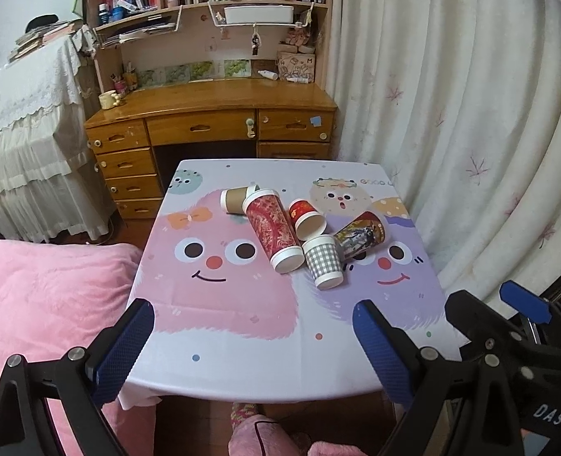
Input: Can you tell how far the small table at (228, 336) is from the camera? Tell me briefly.
Output: Estimated at 42 cm.
Input: Can you tell how far the grey checked cup at (322, 261) is from the camera? Tell me briefly.
Output: Estimated at 48 cm.
Input: Can you tell how far the small red cup at (305, 219) is from the camera? Tell me briefly.
Output: Estimated at 54 cm.
Input: Can you tell how far the brown cup at (235, 200) is from the camera? Tell me briefly.
Output: Estimated at 60 cm.
